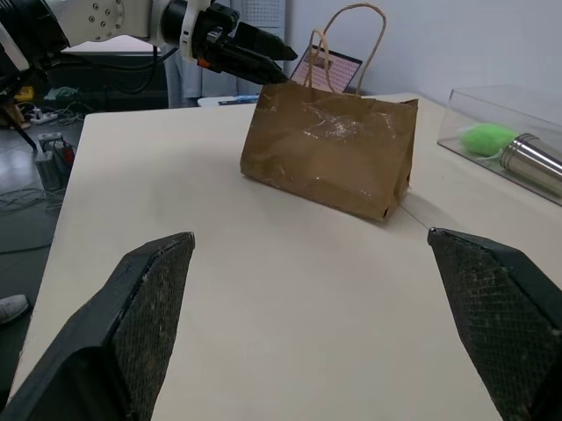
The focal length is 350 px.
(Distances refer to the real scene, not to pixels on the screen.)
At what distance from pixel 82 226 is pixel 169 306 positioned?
12.93 inches

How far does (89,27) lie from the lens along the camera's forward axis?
0.324 m

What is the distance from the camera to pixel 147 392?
0.069 metres

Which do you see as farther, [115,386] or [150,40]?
[150,40]

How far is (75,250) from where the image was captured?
0.328m

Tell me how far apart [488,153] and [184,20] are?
0.464m

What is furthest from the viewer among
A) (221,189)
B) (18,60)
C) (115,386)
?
(221,189)

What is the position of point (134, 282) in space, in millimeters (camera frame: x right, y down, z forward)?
(-28, 14, 68)

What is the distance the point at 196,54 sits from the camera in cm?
35.5

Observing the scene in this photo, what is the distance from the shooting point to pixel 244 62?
1.149 ft

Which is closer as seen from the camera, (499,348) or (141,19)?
(499,348)

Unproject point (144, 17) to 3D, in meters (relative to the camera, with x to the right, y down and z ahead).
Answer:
(-0.135, -0.197, 0.348)

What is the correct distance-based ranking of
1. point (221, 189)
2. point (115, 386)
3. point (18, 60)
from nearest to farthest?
1. point (115, 386)
2. point (18, 60)
3. point (221, 189)

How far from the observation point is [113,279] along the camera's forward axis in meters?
0.070

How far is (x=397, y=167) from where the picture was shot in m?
0.375

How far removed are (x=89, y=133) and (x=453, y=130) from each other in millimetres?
607

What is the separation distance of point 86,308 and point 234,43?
13.80 inches

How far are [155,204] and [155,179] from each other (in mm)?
61

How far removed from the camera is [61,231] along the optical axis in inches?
13.74

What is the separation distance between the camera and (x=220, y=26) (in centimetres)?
34.2

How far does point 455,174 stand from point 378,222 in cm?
19.6

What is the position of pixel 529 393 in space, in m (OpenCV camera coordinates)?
(0.046, 0.033, 0.063)

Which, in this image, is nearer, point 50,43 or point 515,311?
point 515,311
